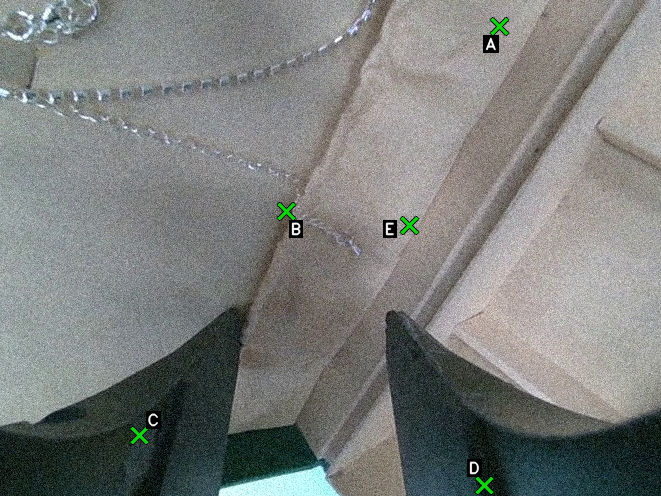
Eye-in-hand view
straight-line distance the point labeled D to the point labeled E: 9.5cm
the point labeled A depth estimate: 12.7cm
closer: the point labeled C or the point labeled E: the point labeled C
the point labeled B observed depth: 13.2cm
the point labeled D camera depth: 6.3cm
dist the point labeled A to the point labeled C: 12.4cm
